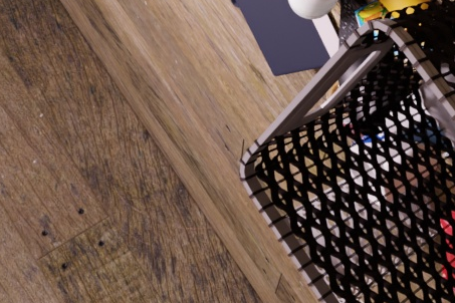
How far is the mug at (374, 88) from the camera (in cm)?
120.7
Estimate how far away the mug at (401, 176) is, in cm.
123.5
